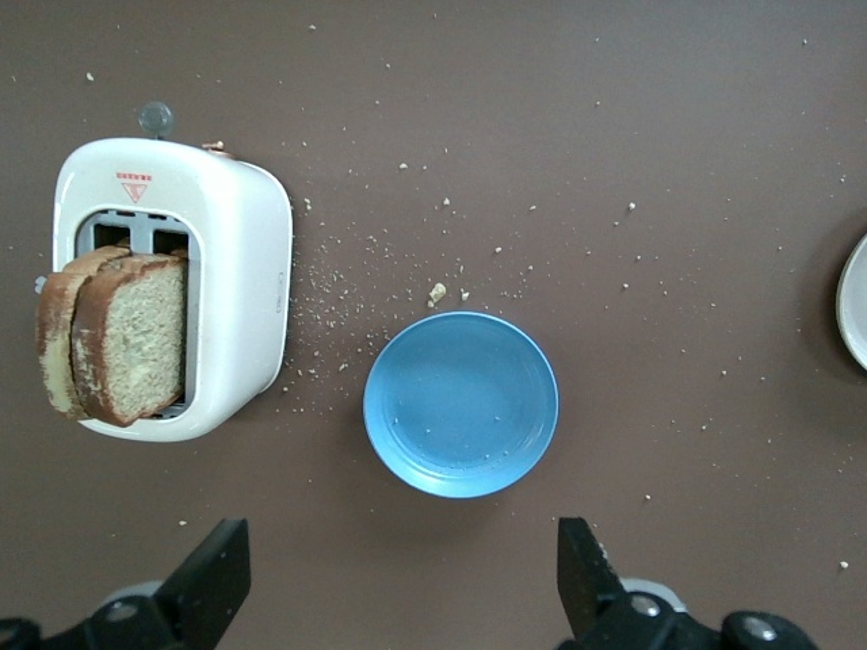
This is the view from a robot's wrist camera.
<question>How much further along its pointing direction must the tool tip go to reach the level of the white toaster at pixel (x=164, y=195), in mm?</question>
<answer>208 millimeters</answer>
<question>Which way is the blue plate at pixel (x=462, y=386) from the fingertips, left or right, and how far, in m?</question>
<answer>right 0.035 meters</answer>
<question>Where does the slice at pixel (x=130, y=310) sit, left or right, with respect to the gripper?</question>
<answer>left</answer>
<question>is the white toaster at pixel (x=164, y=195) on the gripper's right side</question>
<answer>no</answer>
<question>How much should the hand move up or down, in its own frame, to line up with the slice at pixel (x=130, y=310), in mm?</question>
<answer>up 60 millimeters</answer>
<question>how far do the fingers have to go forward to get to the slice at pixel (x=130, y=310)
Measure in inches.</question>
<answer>6.6 inches</answer>
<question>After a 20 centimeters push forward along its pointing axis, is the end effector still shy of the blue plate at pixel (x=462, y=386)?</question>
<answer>yes</answer>
